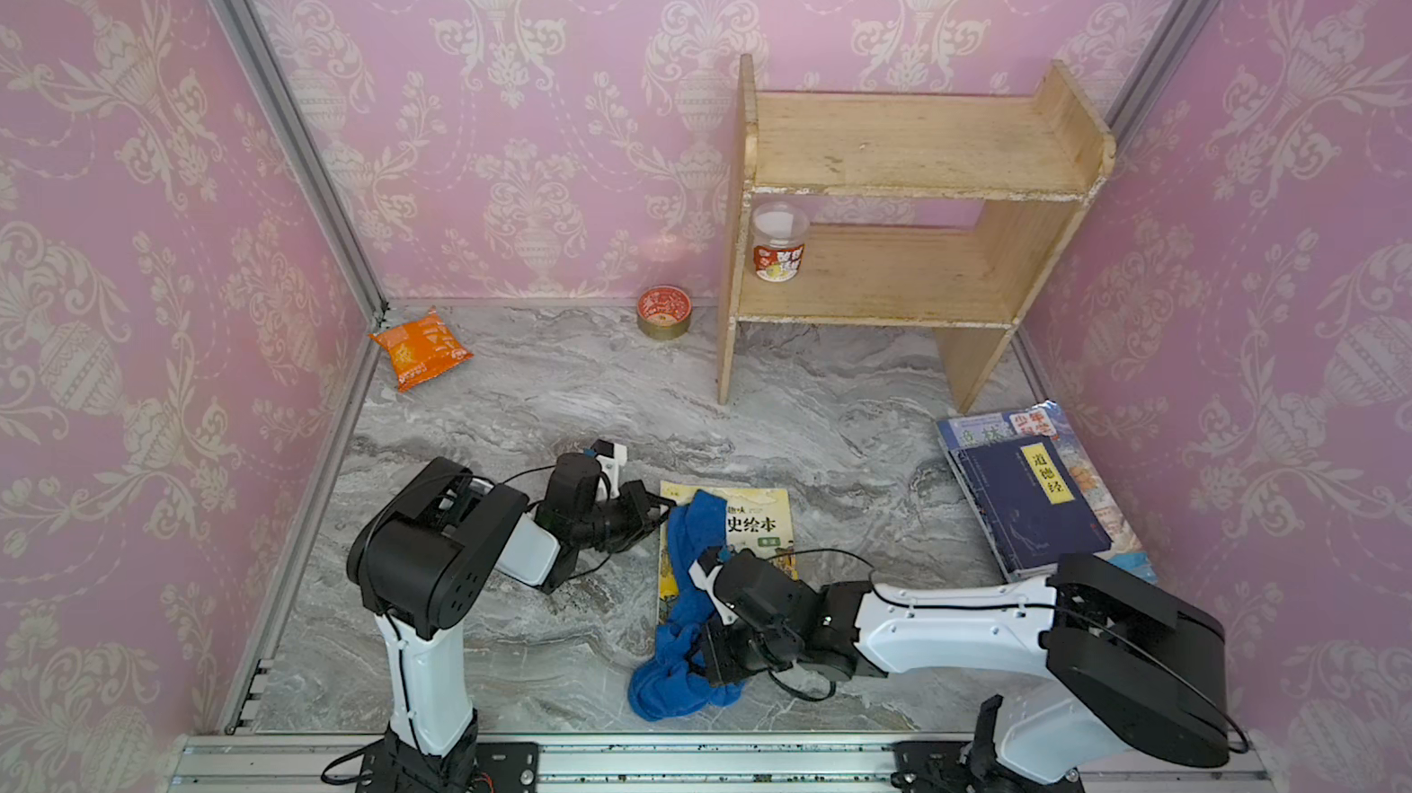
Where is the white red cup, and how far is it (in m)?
(779, 228), 0.949 m
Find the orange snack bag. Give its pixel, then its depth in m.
(421, 349), 1.115 m
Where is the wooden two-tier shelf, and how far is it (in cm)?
(1052, 148), 81.0 cm
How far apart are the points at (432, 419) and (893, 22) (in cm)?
88.9
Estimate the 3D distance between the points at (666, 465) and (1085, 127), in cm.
68.2
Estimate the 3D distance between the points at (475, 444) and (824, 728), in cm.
62.4
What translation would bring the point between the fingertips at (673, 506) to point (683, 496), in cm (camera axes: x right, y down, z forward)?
1.4, -1.4, 0.3
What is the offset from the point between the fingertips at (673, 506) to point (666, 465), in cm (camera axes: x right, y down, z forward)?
-1.0, -5.0, 5.4
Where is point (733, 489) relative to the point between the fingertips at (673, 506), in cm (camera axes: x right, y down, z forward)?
8.9, -1.9, 2.7
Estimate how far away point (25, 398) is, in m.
0.588
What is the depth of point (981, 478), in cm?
93.8
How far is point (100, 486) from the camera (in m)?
0.666
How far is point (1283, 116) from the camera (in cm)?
74.7
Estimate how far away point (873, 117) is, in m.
0.852
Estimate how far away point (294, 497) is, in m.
1.015
